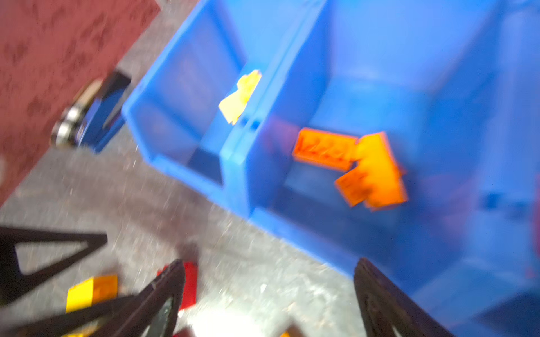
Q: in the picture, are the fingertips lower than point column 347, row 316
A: no
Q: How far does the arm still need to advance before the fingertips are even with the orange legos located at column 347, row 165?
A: around 12.4 cm
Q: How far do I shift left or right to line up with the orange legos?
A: right: 9.1 cm
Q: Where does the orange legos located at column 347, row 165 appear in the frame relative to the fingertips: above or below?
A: above
